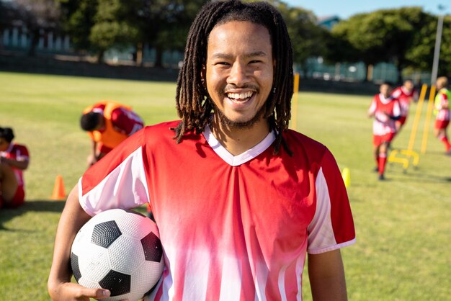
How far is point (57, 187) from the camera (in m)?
7.363
